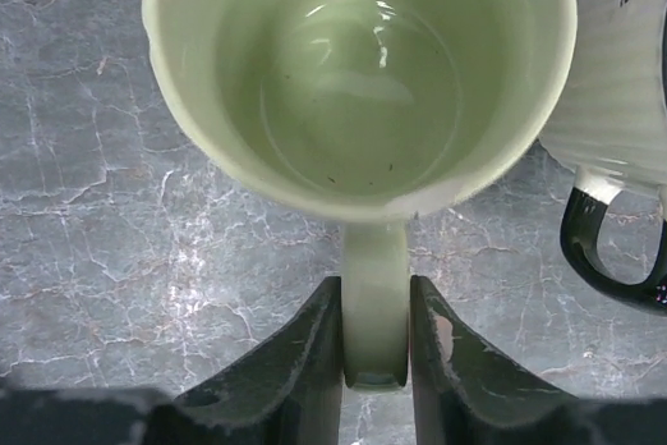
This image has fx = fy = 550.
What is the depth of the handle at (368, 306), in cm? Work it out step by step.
Actual size ≈ 1.4 cm
Opposite edges: (343, 306), (408, 306)
Size in pixels = 408 − 343 = 65 px
Depth = focal length × actual size ÷ size in pixels = 550 × 1.4 ÷ 65 = 11.8 cm
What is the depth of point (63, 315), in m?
0.205
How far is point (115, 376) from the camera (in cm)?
21.2
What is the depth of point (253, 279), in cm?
21.2
